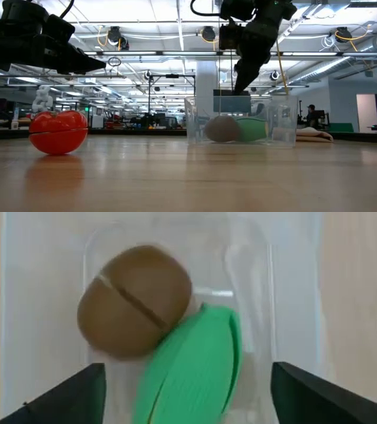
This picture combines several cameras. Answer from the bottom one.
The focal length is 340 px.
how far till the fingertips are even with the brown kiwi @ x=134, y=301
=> 74 mm from the fingertips.
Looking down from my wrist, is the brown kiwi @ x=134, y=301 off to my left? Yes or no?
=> Yes.
